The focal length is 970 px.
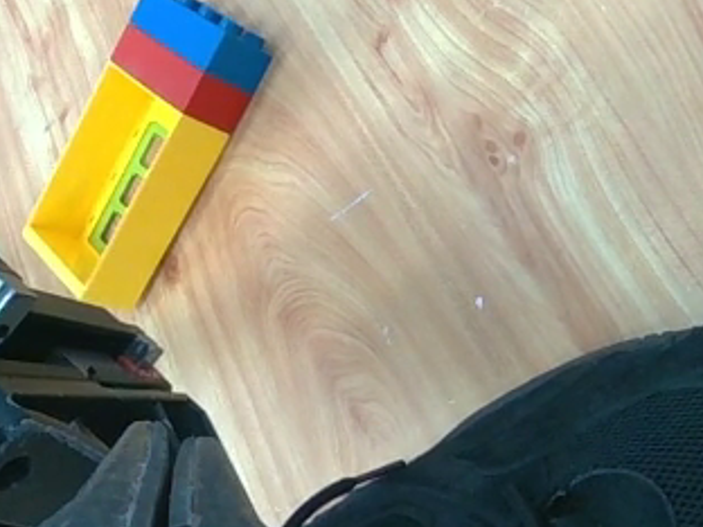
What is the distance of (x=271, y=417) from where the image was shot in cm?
40.0

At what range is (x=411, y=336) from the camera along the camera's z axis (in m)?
0.367

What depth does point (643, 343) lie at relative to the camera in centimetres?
27.7

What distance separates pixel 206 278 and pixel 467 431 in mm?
183

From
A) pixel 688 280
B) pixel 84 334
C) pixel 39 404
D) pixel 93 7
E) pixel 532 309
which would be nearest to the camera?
pixel 39 404

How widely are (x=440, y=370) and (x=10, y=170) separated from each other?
12.23 inches

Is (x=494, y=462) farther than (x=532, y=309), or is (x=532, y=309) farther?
(x=532, y=309)

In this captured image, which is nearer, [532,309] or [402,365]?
[532,309]

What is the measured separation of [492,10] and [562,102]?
1.91 inches

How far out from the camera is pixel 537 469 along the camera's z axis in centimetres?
25.7

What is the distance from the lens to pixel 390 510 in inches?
10.91

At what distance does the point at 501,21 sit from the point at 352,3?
0.072m

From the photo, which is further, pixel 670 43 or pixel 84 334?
pixel 670 43

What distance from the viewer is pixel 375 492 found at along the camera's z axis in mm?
290

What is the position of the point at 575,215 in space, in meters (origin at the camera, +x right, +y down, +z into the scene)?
(0.073, -0.015, 0.338)

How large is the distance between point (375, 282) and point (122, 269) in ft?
0.418

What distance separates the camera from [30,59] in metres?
0.549

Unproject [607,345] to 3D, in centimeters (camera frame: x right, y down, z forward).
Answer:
(8.1, 2.7, 32.4)

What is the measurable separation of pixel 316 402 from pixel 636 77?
0.165 m

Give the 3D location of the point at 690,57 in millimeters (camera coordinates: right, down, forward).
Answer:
(104, -64, 324)

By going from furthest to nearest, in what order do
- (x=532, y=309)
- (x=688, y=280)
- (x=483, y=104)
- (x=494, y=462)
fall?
1. (x=483, y=104)
2. (x=532, y=309)
3. (x=688, y=280)
4. (x=494, y=462)

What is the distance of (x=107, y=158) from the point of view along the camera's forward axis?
470 millimetres

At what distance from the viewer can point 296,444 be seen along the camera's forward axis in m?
0.390
